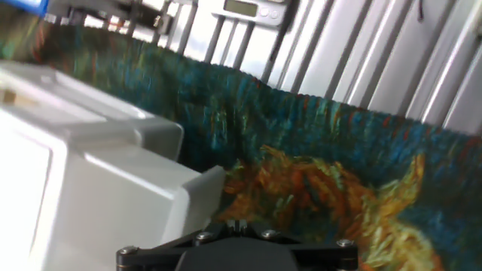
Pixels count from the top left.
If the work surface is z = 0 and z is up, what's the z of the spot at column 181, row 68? roughly 0.0 cm
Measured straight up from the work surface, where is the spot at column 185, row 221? roughly 17.7 cm
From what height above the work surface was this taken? roughly 40.6 cm
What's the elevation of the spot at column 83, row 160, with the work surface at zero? roughly 17.6 cm
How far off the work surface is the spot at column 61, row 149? roughly 17.7 cm
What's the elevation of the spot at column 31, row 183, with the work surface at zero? roughly 17.6 cm
